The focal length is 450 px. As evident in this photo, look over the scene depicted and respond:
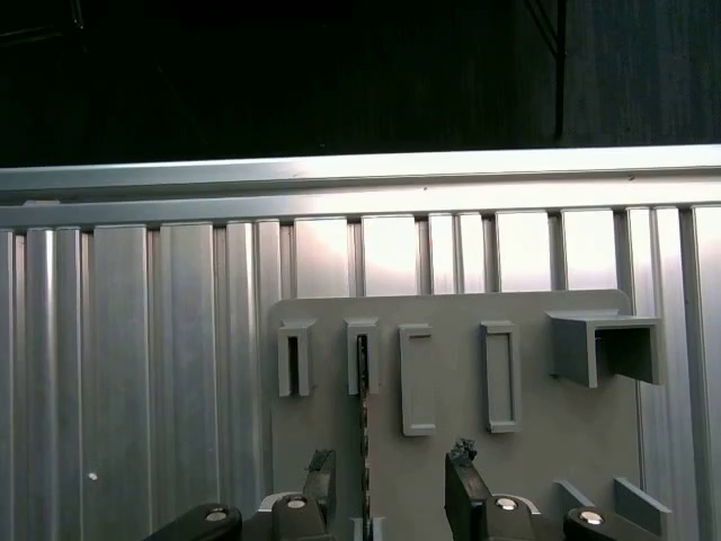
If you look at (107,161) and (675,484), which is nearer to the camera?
(675,484)

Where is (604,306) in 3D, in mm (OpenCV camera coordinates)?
(141, 17, 255)

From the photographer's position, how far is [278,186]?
262 millimetres

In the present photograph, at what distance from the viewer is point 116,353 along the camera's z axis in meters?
0.256

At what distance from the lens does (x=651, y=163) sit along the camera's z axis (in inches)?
10.31

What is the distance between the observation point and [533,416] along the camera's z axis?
0.251m

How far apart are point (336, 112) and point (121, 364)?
0.904m

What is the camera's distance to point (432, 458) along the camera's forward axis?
250 millimetres

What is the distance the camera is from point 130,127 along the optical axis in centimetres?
103.5

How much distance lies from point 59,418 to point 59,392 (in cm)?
1.5

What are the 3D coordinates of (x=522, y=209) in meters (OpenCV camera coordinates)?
(0.096, -0.040, 0.263)

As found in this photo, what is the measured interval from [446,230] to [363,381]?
0.099 m

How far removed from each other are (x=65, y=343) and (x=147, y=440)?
73mm

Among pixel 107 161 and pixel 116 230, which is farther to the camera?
pixel 107 161

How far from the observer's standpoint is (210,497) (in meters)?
0.254

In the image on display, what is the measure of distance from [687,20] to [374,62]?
0.793 m

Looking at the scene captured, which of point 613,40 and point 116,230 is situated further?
point 613,40

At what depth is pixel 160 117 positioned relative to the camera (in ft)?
3.402

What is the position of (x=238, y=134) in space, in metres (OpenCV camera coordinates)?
(-0.281, -0.330, 1.037)

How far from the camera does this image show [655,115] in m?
1.073

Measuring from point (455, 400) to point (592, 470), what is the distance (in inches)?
3.44
